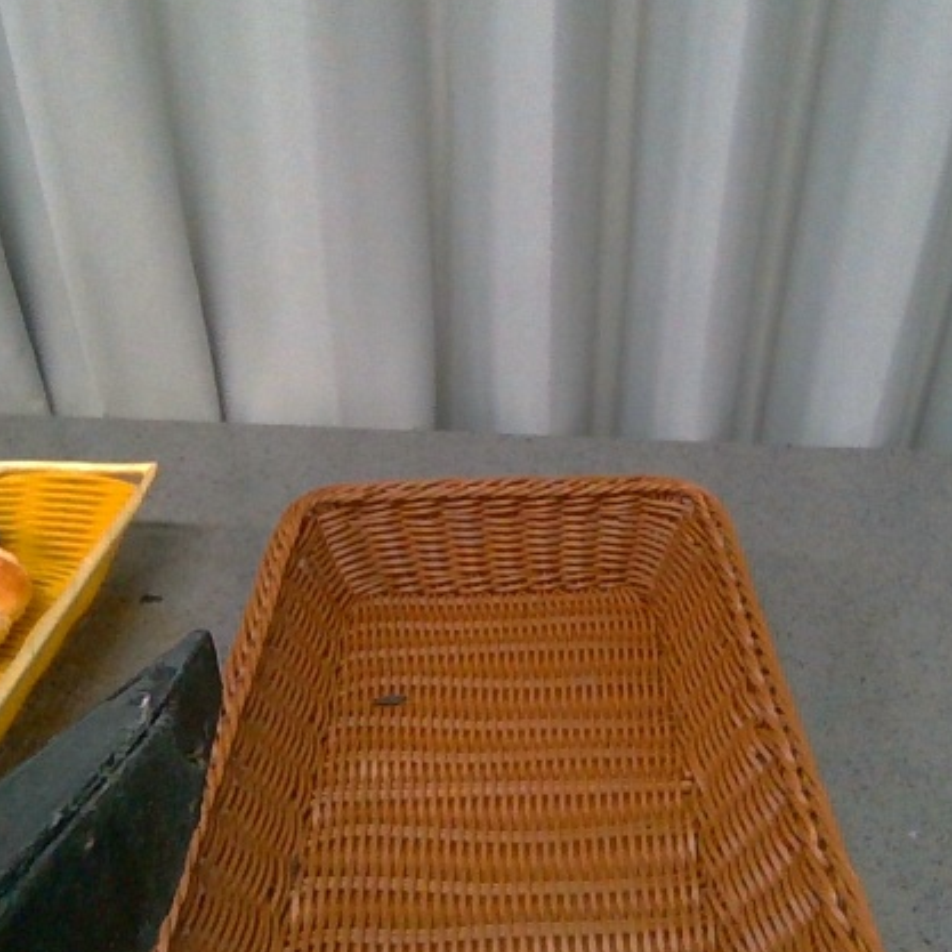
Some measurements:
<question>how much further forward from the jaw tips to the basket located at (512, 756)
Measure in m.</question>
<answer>0.214</answer>
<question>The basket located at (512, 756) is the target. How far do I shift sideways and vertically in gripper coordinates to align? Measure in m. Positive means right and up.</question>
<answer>[-0.004, -0.261]</answer>
